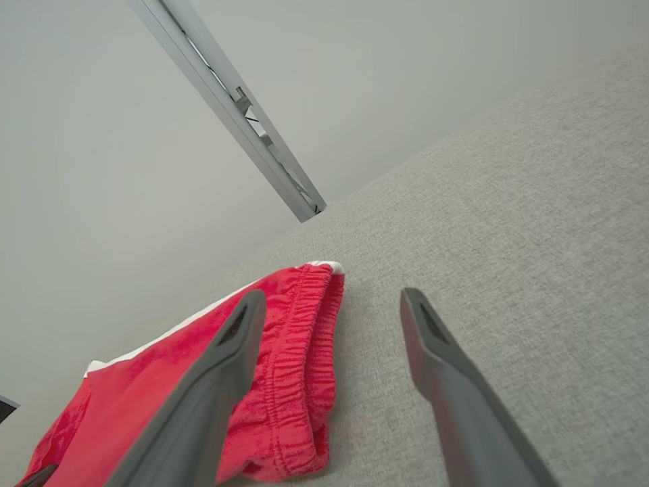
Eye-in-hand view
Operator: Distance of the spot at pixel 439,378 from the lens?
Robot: About 2.9 inches
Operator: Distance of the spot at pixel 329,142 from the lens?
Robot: About 24.6 inches
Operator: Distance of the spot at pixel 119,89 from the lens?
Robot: About 21.9 inches
